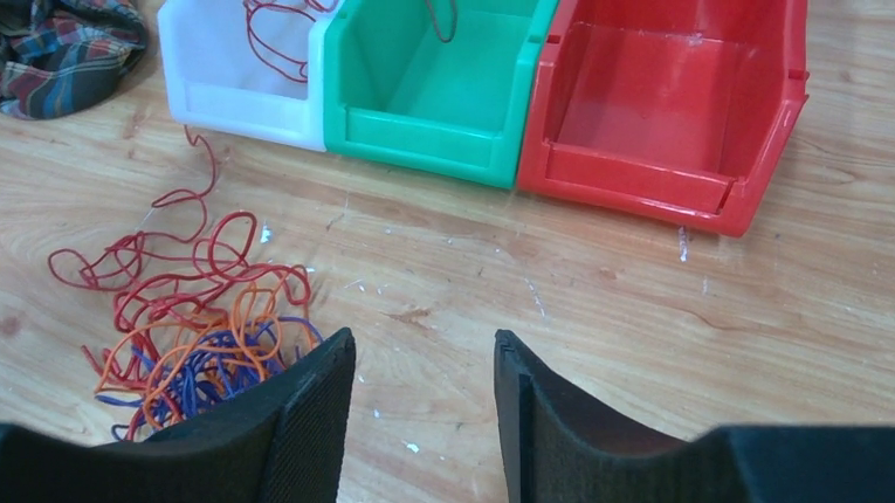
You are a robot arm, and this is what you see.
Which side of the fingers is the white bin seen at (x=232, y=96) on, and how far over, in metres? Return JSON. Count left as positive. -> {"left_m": 0.132}
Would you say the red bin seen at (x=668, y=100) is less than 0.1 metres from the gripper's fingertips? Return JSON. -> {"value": false}
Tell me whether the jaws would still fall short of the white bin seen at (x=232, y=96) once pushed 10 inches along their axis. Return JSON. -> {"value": false}
